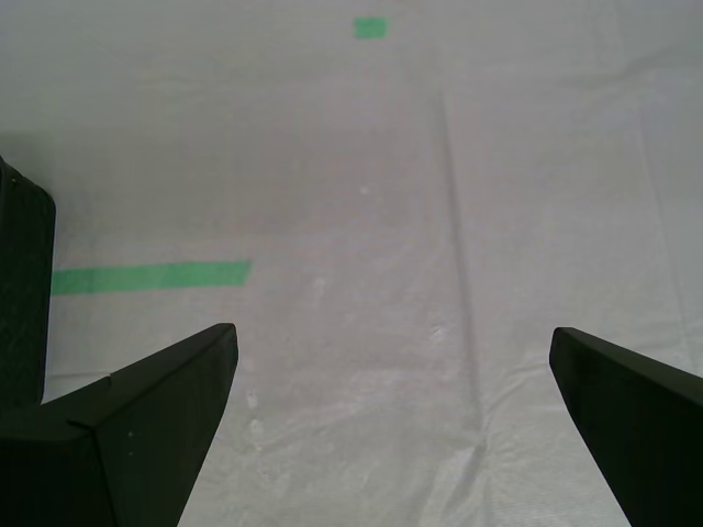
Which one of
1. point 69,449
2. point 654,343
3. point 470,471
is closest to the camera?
point 69,449

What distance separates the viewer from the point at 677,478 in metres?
0.070

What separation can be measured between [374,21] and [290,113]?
115 millimetres

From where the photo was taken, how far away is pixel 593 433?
3.54 inches

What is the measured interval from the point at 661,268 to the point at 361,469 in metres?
0.278

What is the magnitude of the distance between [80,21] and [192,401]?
0.416 meters

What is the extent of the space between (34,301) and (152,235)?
0.088m

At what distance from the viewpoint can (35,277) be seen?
295 millimetres

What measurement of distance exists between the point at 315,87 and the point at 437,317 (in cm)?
21.4

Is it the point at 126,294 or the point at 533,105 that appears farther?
the point at 533,105

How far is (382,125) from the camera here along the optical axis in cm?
34.9

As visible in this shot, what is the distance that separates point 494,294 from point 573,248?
0.075m

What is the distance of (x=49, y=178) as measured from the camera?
0.329 m

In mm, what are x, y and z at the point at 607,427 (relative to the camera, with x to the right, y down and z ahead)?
(51, 33, 86)

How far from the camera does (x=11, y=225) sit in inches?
10.82

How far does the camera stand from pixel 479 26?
37.2 centimetres

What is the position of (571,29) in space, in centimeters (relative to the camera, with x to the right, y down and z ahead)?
(19.0, -21.1, 37.5)

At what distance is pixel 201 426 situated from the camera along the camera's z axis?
0.087 meters

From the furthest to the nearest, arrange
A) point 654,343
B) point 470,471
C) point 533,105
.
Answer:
point 533,105 → point 654,343 → point 470,471

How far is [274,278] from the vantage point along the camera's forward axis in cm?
32.0

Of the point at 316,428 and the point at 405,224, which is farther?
the point at 405,224

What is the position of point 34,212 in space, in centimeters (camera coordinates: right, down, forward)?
(-23.0, -3.7, 29.8)
